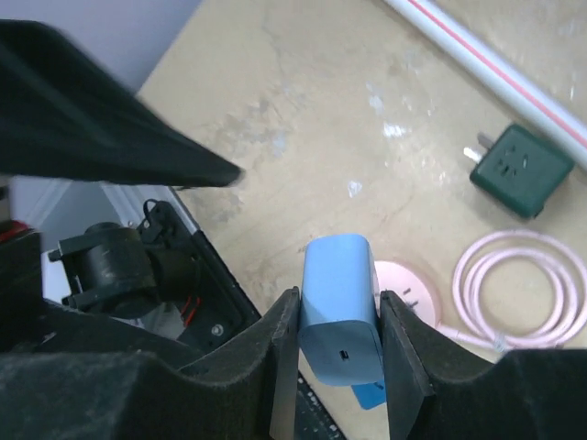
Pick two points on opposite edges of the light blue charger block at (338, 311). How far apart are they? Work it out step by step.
True size ≈ 5.6 cm
Opposite edges: (333, 236), (343, 385)
Size in pixels = sqrt((343 - 333)^2 + (385 - 236)^2) = 149 px
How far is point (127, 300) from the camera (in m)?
0.372
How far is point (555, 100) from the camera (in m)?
0.342
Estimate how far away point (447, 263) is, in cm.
37.4
